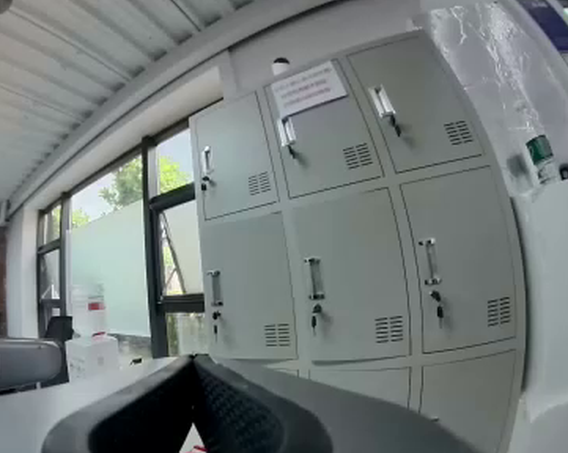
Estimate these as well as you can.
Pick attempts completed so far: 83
Estimate how far pixel column 342, row 118 lies from pixel column 156, row 81 in the physical scene.

roughly 1.54 metres

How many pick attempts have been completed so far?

So far, 83 pick attempts have been completed.

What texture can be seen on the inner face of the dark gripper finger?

It has a fine, bumpy, grid-like texture.

Which sits in front relative to the camera, pixel column 342, row 118 or pixel column 188, row 131?

pixel column 342, row 118

Is the lockers seen at column 356, row 224 or pixel column 147, row 74 the nearer one?

the lockers seen at column 356, row 224

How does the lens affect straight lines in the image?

They look curved, as with a wide-angle lens.

From this vantage point, how far off is pixel column 43, row 68?

roughly 1.00 metres

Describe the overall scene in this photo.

A tall grey bank of lockers with handles and keys stands in a bright room beside dark-framed windows. Greenery shows through the glass, and a corrugated ceiling slopes overhead. Dark gripper fingers reach in from the bottom edge.

